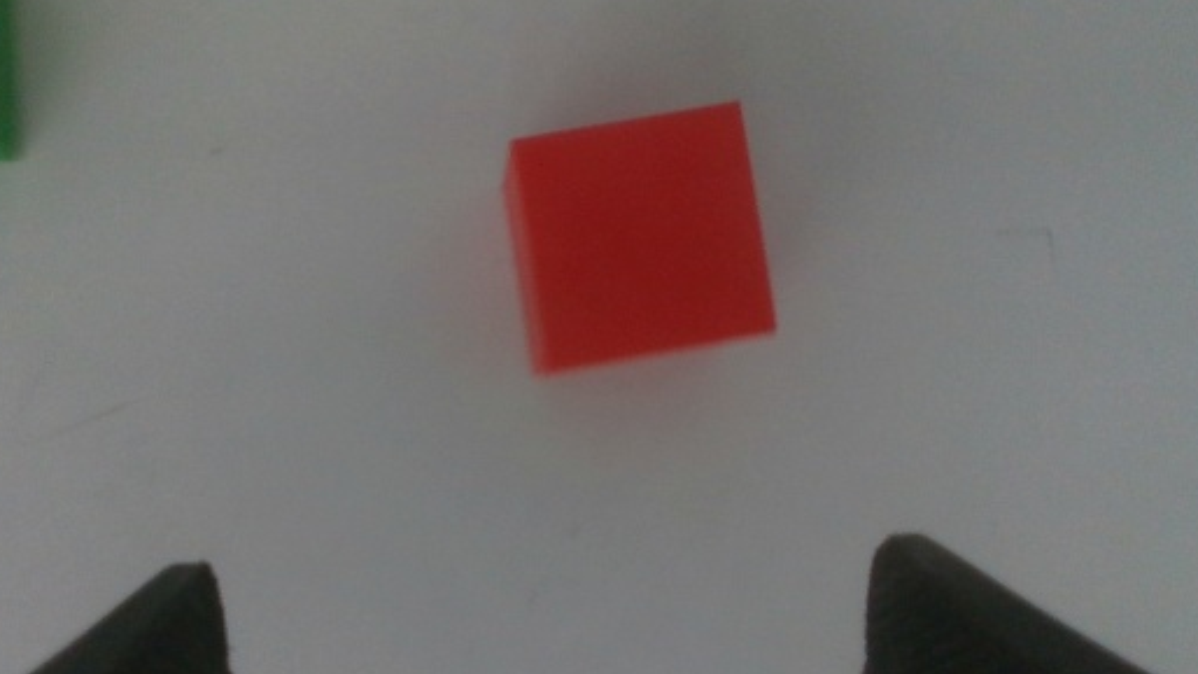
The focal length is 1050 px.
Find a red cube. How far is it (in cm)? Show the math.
Pixel: (642, 255)
Opposite edges: (618, 122), (656, 349)
Apparent span = sqrt((656 - 618)^2 + (349 - 122)^2) = 230 px
True span ≈ 4.9 cm
Depth = focal length * true span / apparent span = 1050 * 4.9 / 230 = 22.4 cm
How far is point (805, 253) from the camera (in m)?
0.28
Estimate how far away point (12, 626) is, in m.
0.26
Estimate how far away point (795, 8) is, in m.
0.29
